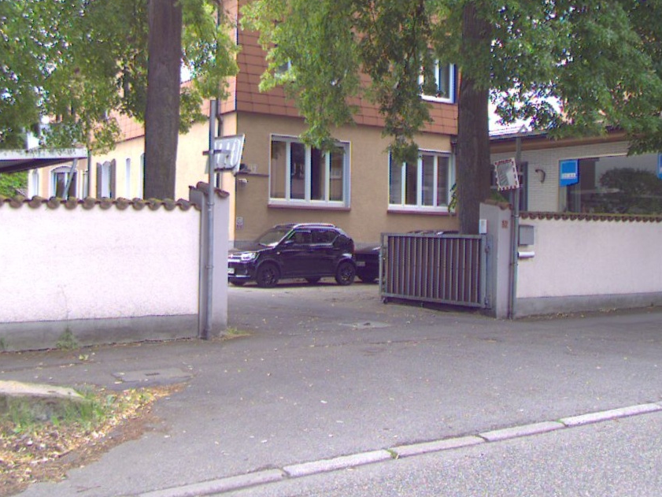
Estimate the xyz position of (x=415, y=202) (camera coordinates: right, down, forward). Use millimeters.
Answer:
(2627, -1417, 25149)

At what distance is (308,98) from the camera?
1539 centimetres

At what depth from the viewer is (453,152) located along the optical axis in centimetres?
1512

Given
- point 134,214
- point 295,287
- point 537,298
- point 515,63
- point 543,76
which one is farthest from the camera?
point 295,287

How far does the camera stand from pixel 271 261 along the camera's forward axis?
19355 mm

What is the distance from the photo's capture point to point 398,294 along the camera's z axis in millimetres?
15308

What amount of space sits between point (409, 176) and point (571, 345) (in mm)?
18459

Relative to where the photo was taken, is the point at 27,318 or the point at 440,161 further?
the point at 440,161

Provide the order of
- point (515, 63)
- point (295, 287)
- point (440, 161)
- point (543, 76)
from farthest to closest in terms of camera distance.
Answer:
point (440, 161)
point (295, 287)
point (543, 76)
point (515, 63)

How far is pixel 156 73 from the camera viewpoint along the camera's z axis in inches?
437

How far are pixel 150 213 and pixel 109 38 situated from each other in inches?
172

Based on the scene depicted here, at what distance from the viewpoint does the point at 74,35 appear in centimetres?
1218

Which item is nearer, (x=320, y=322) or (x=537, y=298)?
(x=320, y=322)

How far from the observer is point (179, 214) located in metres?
10.0

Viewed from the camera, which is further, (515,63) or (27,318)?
(515,63)

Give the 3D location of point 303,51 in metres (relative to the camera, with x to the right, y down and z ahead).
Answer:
(-0.59, -3.91, 15.89)

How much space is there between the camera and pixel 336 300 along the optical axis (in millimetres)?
14741

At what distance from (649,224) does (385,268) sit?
18.0 feet

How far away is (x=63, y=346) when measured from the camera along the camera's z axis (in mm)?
8947

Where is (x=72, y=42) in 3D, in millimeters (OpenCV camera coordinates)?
(-3690, -2826, 10651)

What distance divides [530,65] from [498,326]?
3665 millimetres

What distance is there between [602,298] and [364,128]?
1024cm

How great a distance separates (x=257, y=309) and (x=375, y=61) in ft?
24.6
